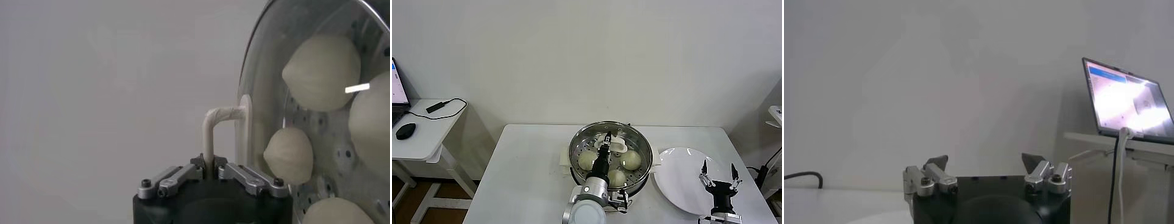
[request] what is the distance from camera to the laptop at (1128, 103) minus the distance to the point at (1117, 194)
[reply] I'd say 25.7 cm.
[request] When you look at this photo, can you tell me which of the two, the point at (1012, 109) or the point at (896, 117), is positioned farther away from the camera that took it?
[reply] It would be the point at (1012, 109).
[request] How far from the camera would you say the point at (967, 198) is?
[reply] That's 13.6 cm.
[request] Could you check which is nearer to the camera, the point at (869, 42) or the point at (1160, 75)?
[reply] Should be the point at (869, 42).
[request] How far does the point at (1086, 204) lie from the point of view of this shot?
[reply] About 70.0 cm from the camera.
